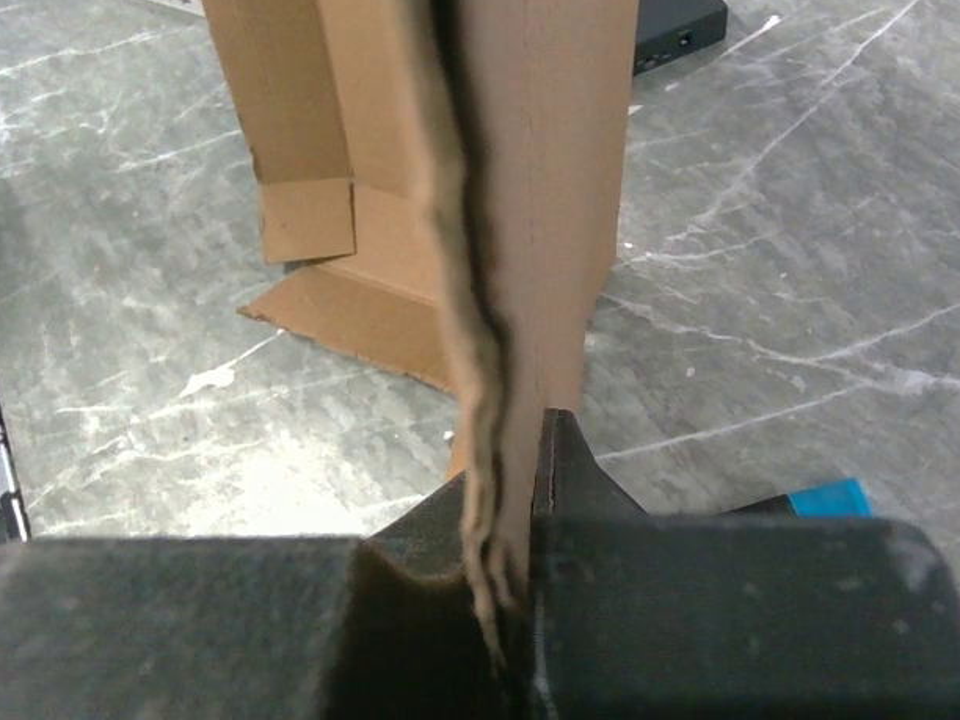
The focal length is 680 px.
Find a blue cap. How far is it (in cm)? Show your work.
Pixel: (838, 499)
Endpoints: (788, 498), (865, 498)
Apparent size = 865 - 788 = 77 px
True size ≈ 3.3 cm
Depth = focal length * true size / apparent size = 680 * 3.3 / 77 = 29.1 cm
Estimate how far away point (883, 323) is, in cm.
35.0
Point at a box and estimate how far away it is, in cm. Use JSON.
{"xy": [339, 120], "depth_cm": 38.5}
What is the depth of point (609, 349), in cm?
36.7
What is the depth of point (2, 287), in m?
0.449
